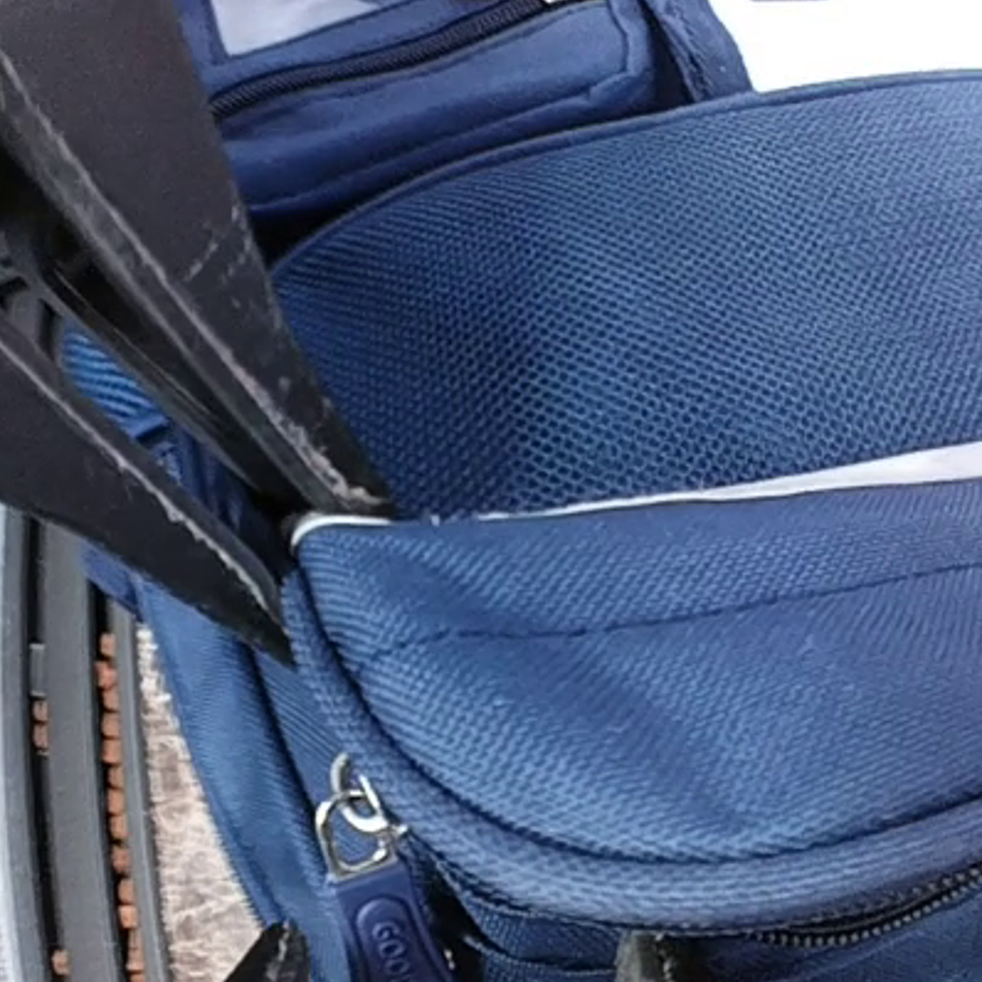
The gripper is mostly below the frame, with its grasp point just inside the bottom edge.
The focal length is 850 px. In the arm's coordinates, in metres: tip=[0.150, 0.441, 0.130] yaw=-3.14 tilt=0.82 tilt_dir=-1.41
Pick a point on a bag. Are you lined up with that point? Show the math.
Bag: pixel (803, 623)
Spot straight below the gripper: (469, 965)
Gap right in the picture ≈ 0.036 m
Gap up in the picture ≈ 0.035 m
Picture right, in the arm's axes = (cos(yaw), sin(yaw)) = (cos(-3.14), sin(-3.14)) = (-1.000, -0.002)
Picture up, in the arm's axes = (-sin(yaw), cos(yaw)) = (0.002, -1.000)
Move = gap right × picture right + gap up × picture up = 0.036 × (-1.000, -0.002) + 0.035 × (0.002, -1.000) = (-0.036, -0.035) m
New position = tip + move = (0.150, 0.441) + (-0.036, -0.035) = (0.114, 0.406) m
Distance to move = √((-0.036)² + (-0.035)²) = 0.050 m
Lined up (within 0.02 m)? 0.050 ≥ 0.02, so no
